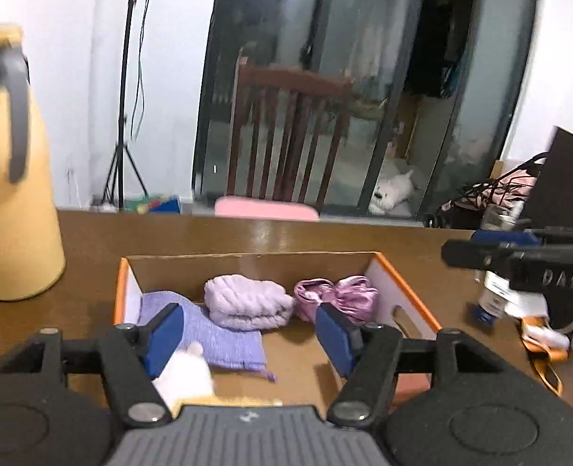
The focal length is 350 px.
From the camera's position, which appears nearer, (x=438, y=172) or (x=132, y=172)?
(x=132, y=172)

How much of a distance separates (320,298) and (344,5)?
1900mm

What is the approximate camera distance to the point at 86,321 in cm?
34.3

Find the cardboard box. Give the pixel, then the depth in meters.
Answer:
(402, 286), 0.414 meters

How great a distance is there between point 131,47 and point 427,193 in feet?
7.34

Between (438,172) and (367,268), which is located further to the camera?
(438,172)

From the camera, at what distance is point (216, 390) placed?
1.023ft

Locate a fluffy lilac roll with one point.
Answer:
(247, 303)

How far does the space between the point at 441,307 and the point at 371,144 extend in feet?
6.16

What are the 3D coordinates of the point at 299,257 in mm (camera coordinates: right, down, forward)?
(16, 31, 435)

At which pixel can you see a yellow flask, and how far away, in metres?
(1, 183), 0.261 metres

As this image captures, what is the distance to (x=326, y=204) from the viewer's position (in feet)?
7.84

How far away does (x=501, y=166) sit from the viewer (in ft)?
7.58

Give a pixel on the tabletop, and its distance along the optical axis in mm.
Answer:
[346,240], 625 mm

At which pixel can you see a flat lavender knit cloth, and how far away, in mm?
(219, 340), 339 mm

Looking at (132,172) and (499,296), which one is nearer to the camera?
(499,296)

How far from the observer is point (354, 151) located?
2242 millimetres

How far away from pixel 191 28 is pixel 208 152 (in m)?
0.71

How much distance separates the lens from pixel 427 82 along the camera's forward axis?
7.572 feet

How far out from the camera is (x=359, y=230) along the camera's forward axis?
663 millimetres

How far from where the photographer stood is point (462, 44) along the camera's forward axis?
200.5cm

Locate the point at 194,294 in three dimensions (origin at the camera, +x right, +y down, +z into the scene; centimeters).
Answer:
(-10.9, 7.4, 40.3)
